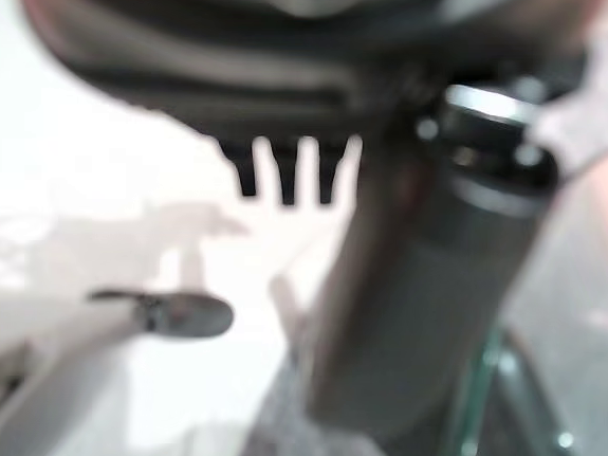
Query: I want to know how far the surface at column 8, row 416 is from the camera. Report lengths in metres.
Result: 0.110 m
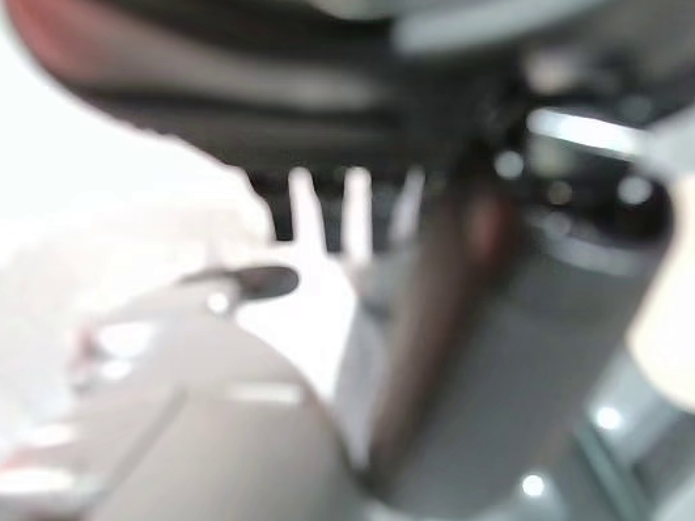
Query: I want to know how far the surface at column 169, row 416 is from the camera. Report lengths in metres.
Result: 0.125 m
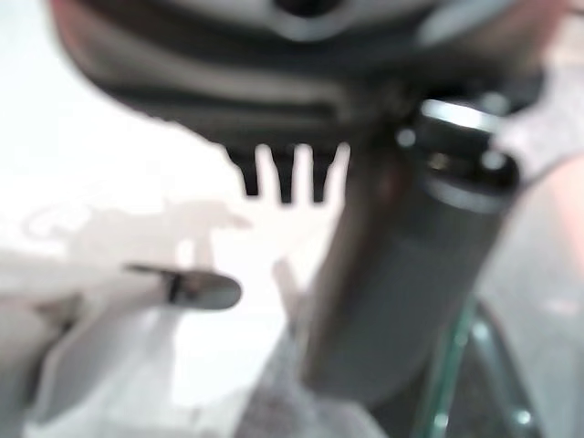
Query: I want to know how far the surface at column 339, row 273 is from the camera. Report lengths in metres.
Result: 0.074 m
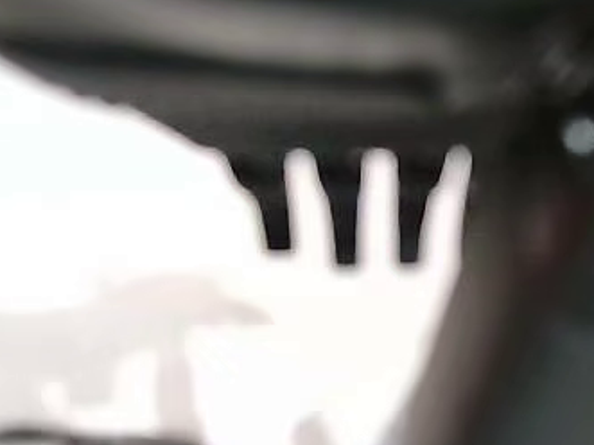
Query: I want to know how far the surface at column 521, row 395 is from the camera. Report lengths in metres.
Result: 0.058 m
